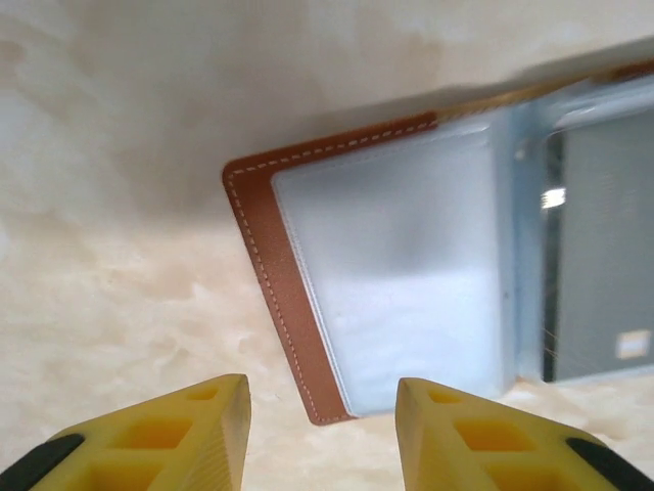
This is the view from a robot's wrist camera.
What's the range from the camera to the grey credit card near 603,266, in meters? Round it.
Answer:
0.11 m
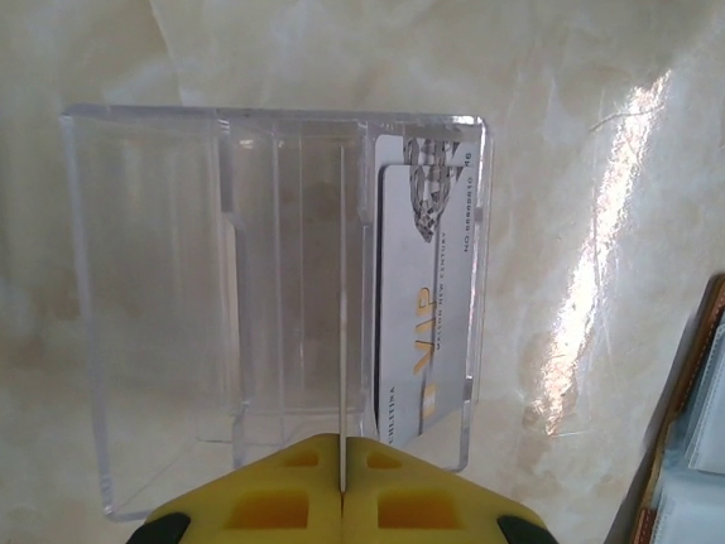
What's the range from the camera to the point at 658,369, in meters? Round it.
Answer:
0.20 m
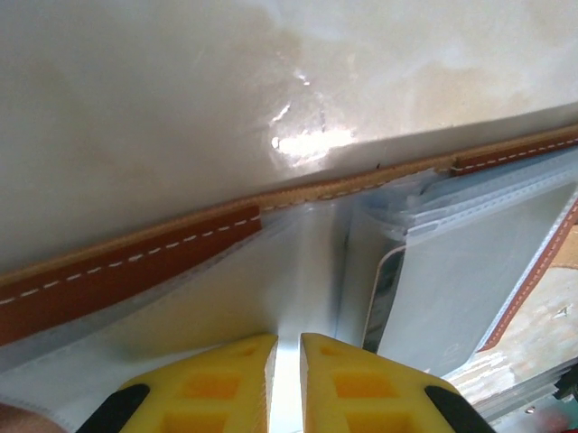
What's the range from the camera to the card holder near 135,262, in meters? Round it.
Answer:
0.06 m
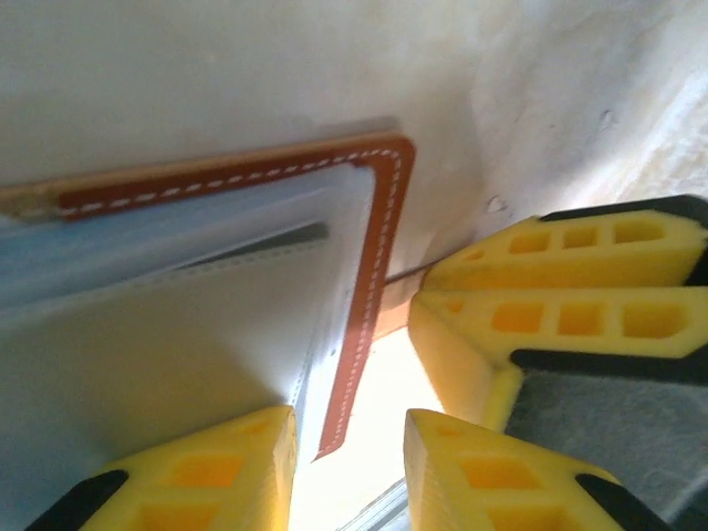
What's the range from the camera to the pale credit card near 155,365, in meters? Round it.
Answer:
0.07 m
